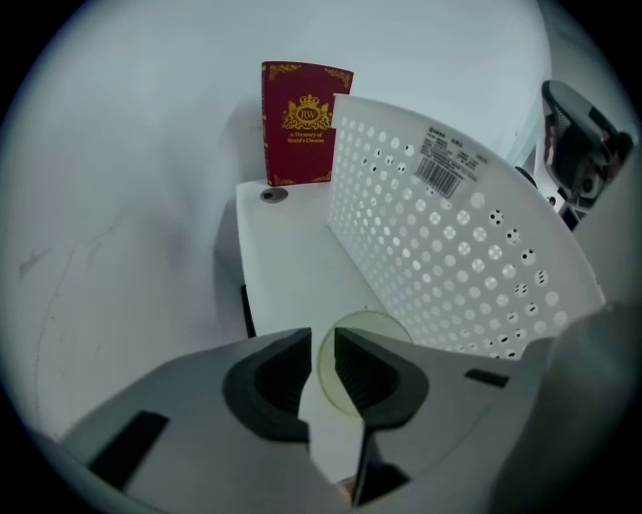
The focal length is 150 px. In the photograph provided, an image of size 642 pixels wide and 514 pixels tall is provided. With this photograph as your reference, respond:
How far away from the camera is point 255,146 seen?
0.341 metres

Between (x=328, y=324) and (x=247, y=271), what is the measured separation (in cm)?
14.9

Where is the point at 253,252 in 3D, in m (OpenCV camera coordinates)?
(-0.117, -0.007, 0.252)

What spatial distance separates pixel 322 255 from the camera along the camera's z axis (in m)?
0.259

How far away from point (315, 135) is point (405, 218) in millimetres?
302

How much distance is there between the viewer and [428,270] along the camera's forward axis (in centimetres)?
11.9

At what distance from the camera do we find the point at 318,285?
22.6 centimetres

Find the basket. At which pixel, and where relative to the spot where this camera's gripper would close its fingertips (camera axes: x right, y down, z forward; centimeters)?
[452, 251], offset (9.2, -5.7, -1.8)

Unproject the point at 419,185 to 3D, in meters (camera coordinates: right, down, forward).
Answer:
(0.078, -0.056, 0.099)

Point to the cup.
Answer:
(371, 325)

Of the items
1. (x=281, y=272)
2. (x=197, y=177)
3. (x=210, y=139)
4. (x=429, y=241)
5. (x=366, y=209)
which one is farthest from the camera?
(x=197, y=177)

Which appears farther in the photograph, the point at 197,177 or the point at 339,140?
the point at 197,177

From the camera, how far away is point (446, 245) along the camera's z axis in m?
0.096

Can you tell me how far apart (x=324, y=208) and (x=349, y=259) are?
14.6 centimetres

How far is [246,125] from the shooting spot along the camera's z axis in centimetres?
29.1

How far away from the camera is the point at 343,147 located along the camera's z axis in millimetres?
162

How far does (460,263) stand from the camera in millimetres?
88

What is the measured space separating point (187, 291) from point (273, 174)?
40.8 centimetres

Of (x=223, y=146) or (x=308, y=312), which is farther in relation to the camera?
(x=223, y=146)
